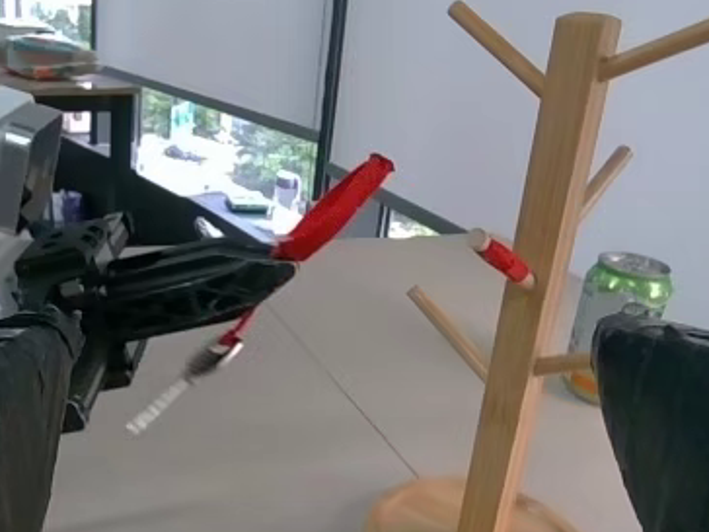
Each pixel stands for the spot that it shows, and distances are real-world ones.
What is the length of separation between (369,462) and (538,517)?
0.108 metres

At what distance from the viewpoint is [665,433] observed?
8.9 centimetres

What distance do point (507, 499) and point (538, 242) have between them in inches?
5.32

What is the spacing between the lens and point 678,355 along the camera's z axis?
0.088m

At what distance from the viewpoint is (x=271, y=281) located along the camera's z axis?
27.8cm

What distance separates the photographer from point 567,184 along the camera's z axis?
13.22 inches

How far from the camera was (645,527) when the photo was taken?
0.306 feet

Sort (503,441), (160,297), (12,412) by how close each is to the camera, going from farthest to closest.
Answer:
(503,441)
(160,297)
(12,412)

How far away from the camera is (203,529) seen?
0.419 meters

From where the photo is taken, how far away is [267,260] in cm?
27.5

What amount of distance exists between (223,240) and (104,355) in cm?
6.2

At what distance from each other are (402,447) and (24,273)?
32.4 cm

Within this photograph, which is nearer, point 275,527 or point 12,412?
point 12,412

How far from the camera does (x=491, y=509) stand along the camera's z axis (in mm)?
394

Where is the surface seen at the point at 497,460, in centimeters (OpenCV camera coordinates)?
(6.8, 9.5, 38.5)

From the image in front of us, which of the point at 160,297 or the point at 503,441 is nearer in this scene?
the point at 160,297

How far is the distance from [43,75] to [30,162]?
1558 mm

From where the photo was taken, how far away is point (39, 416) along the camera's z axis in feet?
0.274

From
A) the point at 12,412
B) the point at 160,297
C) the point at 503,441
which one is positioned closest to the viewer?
the point at 12,412

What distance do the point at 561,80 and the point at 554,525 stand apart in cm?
25.4

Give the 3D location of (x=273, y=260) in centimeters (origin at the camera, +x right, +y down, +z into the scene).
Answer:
(-3.0, -0.2, 27.6)

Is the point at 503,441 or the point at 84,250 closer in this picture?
the point at 84,250

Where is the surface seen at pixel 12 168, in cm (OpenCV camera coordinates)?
(-12.3, -3.5, 26.4)
